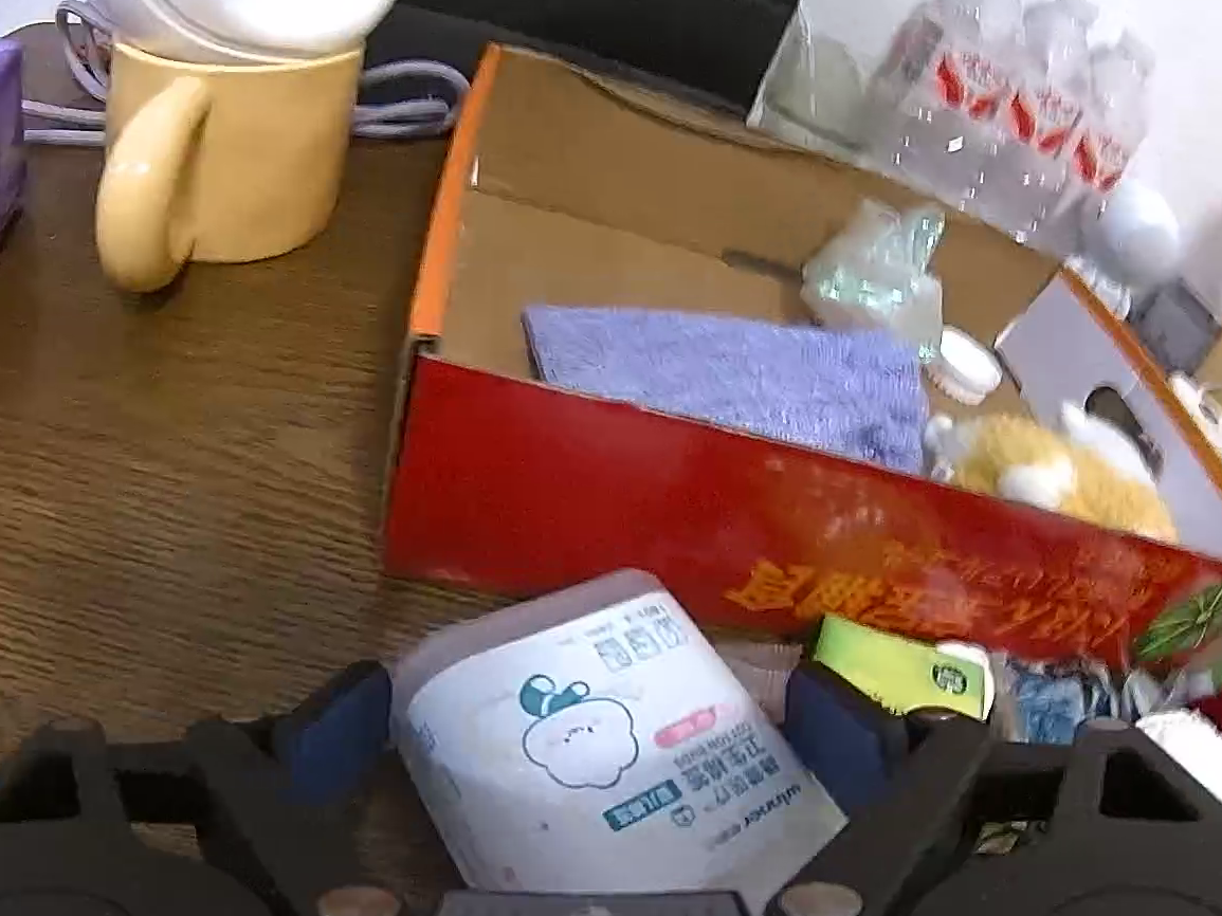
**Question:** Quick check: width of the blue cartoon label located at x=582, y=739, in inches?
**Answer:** 0.7 inches

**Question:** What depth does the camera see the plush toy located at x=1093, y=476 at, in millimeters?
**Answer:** 242 millimeters

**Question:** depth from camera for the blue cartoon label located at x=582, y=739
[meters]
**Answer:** 0.122 meters

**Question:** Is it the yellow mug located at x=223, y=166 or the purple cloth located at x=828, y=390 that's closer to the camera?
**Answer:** the yellow mug

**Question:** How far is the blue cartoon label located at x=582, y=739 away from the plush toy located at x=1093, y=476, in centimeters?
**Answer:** 22.0 centimeters

